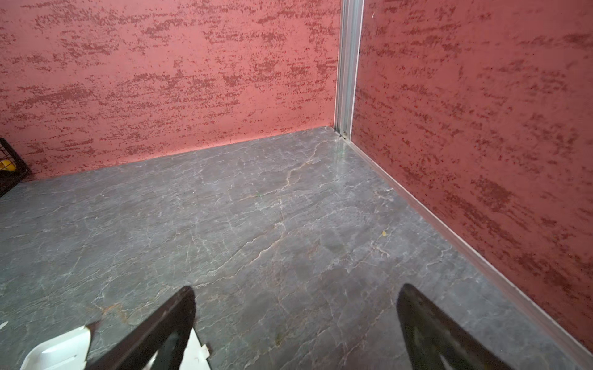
The spot at pixel x=387, y=16 is at a depth of 33.9 centimetres.
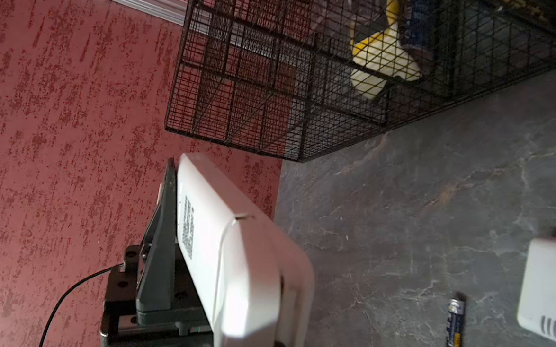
The spot at pixel x=543, y=342 is at a depth of 22.0 centimetres.
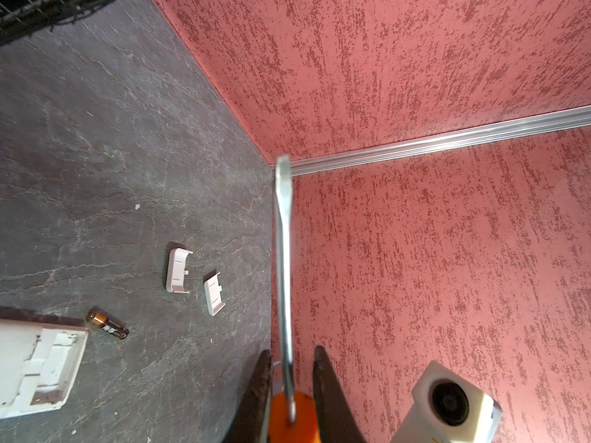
The spot at pixel x=131, y=52 is at a depth of 30.5 centimetres.
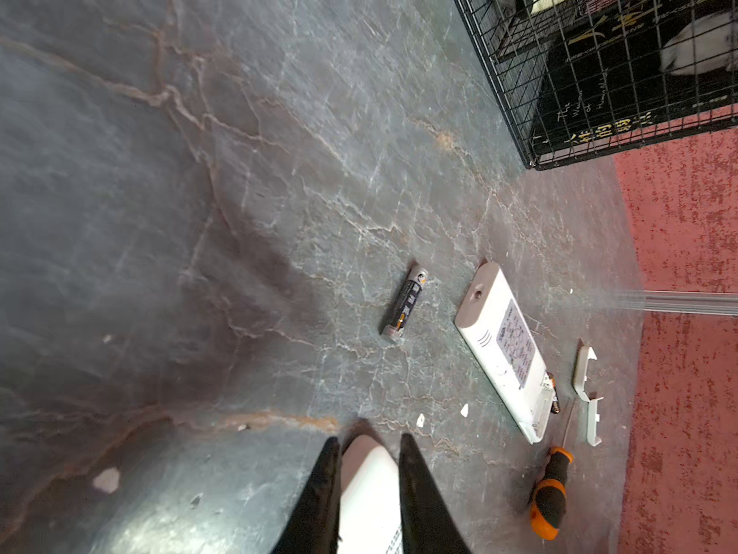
The spot at pixel x=90, y=241 is at a depth of 8.7 centimetres.
